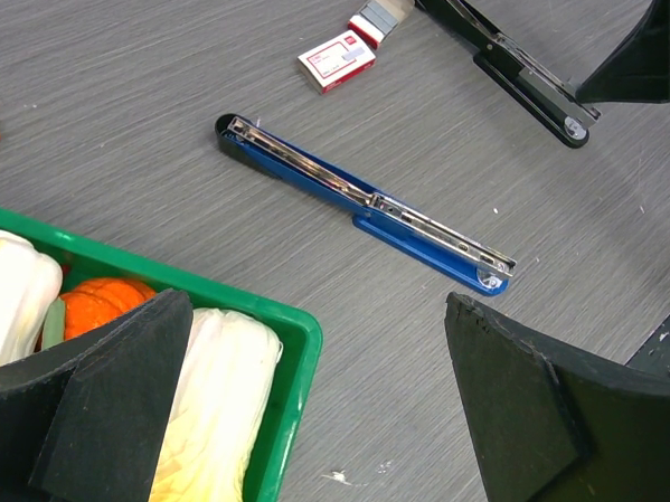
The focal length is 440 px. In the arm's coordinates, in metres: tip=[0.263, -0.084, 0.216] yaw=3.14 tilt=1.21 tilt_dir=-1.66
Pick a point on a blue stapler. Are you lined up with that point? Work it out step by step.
Blue stapler: at (398, 225)
Where the gripper would land if lowered vertically: (271, 343)
Gap right in the image ≈ 0.109 m
Gap up in the image ≈ 0.105 m
Image right, in the arm's axes = (cos(yaw), sin(yaw)) = (cos(3.14), sin(3.14)) = (-1.000, 0.002)
Image up, in the arm's axes = (-sin(yaw), cos(yaw)) = (-0.002, -1.000)
Move = gap right × image right + gap up × image up = 0.109 × (-1.000, 0.002) + 0.105 × (-0.002, -1.000) = (-0.109, -0.105) m
New position = tip + move = (0.263, -0.084) + (-0.109, -0.105) = (0.154, -0.189) m
Distance to move = √((-0.109)² + (-0.105)²) = 0.151 m
Lined up (within 0.02 m)? 0.151 ≥ 0.02, so no
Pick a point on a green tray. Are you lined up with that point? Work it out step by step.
Green tray: at (93, 258)
Where the gripper would land if lowered vertically: (271, 343)
Gap right in the image ≈ -0.112 m
Gap up in the image ≈ 0.048 m
Image right, in the arm's axes = (cos(yaw), sin(yaw)) = (cos(3.14), sin(3.14)) = (-1.000, 0.002)
Image up, in the arm's axes = (-sin(yaw), cos(yaw)) = (-0.002, -1.000)
Move = gap right × image right + gap up × image up = -0.112 × (-1.000, 0.002) + 0.048 × (-0.002, -1.000) = (0.112, -0.048) m
New position = tip + move = (0.263, -0.084) + (0.112, -0.048) = (0.375, -0.132) m
Distance to move = √(0.112² + (-0.048)²) = 0.122 m
Lined up (within 0.02 m)? 0.122 ≥ 0.02, so no
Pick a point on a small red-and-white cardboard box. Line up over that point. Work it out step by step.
Small red-and-white cardboard box: at (337, 60)
Where the gripper would land if lowered vertically: (271, 343)
Gap right in the image ≈ 0.058 m
Gap up in the image ≈ 0.268 m
Image right, in the arm's axes = (cos(yaw), sin(yaw)) = (cos(3.14), sin(3.14)) = (-1.000, 0.002)
Image up, in the arm's axes = (-sin(yaw), cos(yaw)) = (-0.002, -1.000)
Move = gap right × image right + gap up × image up = 0.058 × (-1.000, 0.002) + 0.268 × (-0.002, -1.000) = (-0.059, -0.268) m
New position = tip + move = (0.263, -0.084) + (-0.059, -0.268) = (0.204, -0.352) m
Distance to move = √((-0.059)² + (-0.268)²) = 0.274 m
Lined up already (within 0.02 m)? 0.274 ≥ 0.02, so no
